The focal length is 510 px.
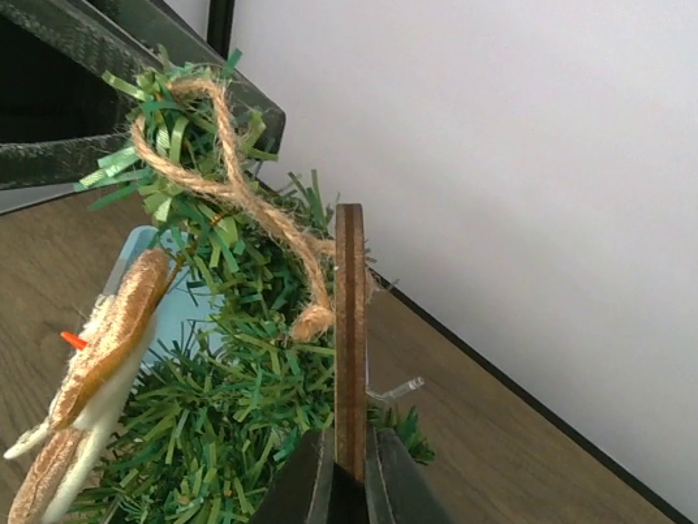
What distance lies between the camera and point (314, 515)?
0.064 meters

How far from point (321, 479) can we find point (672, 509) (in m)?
0.785

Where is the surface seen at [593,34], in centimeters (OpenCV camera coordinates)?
(25.3, -23.5, 53.2)

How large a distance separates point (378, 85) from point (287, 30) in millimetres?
187

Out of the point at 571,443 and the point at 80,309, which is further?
the point at 571,443

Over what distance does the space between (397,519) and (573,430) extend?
749mm

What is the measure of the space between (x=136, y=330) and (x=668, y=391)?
666mm

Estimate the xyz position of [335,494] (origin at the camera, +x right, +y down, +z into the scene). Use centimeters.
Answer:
(-0.2, 3.3, 7.1)

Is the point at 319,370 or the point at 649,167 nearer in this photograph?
the point at 319,370

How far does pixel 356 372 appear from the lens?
0.239 feet

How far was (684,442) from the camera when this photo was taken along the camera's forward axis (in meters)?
0.626

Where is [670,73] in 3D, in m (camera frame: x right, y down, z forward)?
(0.315, -0.184, 0.503)

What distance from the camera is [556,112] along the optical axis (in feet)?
1.908

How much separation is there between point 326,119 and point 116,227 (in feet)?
1.171

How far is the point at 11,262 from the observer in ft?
2.114

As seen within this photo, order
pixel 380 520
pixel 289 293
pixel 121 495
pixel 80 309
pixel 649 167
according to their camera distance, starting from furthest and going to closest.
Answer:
pixel 80 309, pixel 649 167, pixel 121 495, pixel 289 293, pixel 380 520

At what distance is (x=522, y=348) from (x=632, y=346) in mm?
144

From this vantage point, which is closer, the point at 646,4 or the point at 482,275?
the point at 646,4

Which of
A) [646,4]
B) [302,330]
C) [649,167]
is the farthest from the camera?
[649,167]

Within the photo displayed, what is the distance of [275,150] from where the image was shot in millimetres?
156

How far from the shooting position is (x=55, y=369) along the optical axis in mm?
555

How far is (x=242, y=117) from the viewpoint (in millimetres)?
149

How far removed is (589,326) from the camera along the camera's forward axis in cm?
65.1
